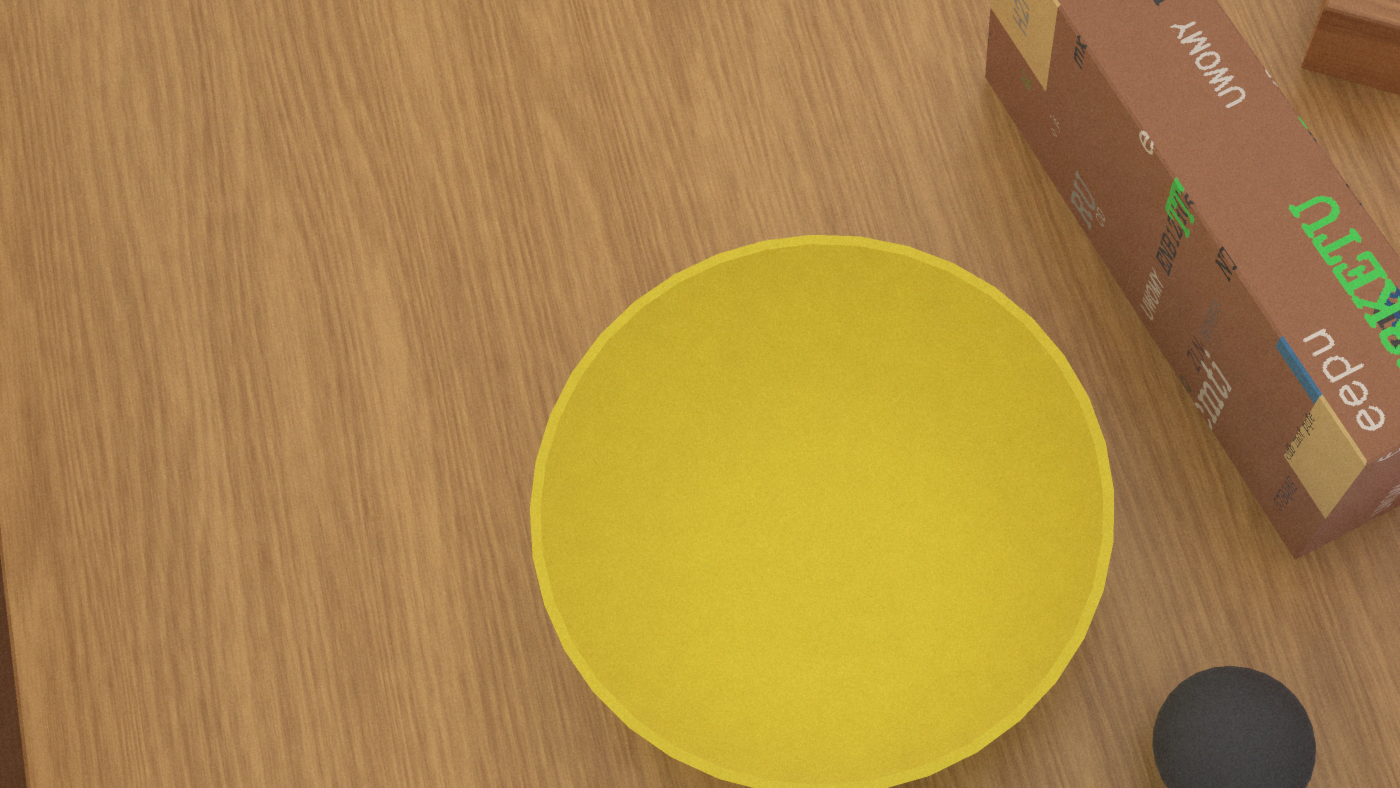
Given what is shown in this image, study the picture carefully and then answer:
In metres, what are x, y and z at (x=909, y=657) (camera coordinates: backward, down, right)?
(-0.544, 0.076, 0.061)

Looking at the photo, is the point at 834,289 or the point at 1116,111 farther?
the point at 834,289

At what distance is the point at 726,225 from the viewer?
1.978ft

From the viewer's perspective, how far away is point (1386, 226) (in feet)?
1.901

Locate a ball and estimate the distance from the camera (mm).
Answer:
[1233,733], 491 mm

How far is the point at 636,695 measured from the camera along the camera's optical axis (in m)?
0.517

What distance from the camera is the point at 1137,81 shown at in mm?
503

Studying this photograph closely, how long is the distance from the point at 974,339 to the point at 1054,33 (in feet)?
0.295

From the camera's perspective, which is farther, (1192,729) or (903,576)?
(903,576)

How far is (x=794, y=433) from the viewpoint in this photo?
57.2cm

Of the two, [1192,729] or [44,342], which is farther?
[44,342]

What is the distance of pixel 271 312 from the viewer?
609mm

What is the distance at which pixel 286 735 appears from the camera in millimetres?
560

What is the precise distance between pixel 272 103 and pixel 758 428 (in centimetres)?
20.6

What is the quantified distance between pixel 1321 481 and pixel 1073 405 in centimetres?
6.9

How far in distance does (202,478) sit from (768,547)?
18.1cm

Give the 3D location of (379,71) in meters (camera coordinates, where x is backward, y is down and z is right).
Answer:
(-0.636, -0.109, -0.109)

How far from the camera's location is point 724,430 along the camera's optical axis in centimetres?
57.2
